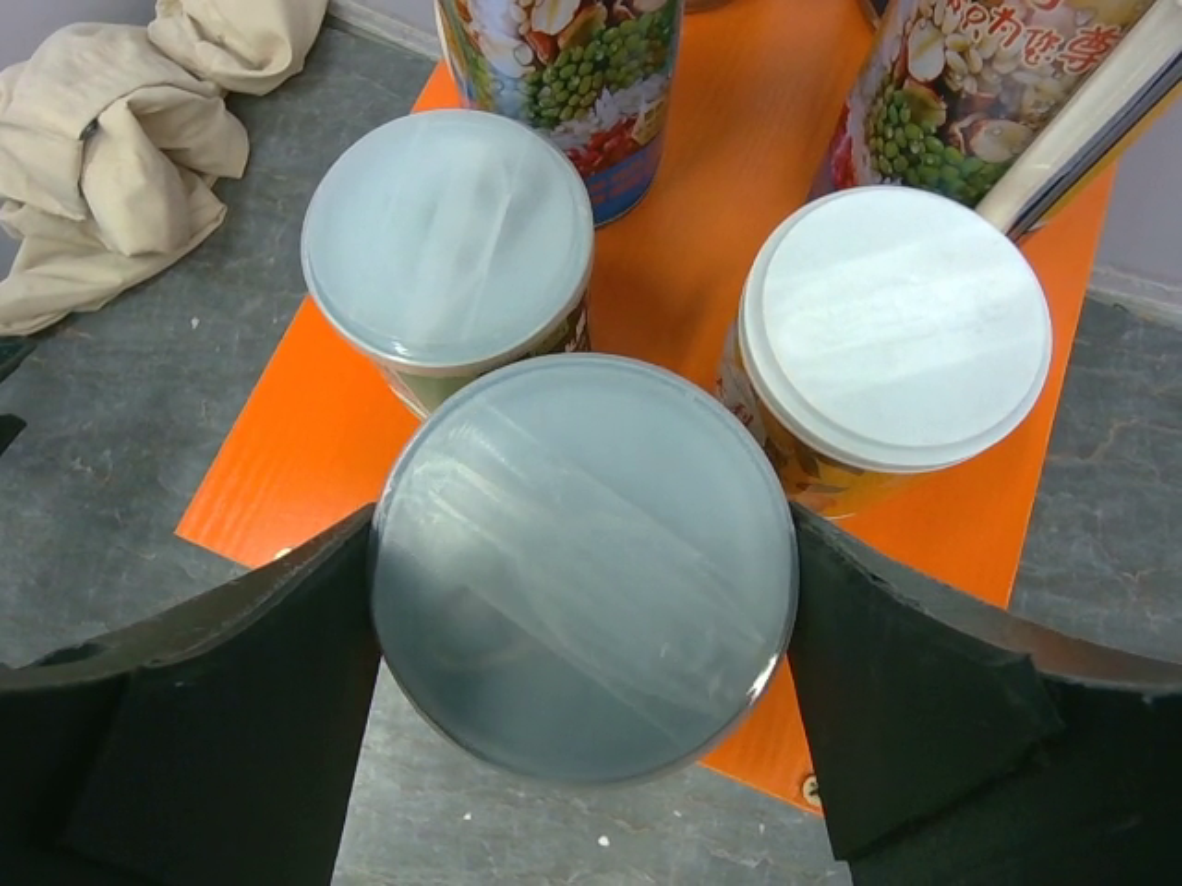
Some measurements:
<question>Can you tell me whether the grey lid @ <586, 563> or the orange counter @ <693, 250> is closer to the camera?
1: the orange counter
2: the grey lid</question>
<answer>2</answer>
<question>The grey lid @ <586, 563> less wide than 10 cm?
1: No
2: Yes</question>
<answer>2</answer>
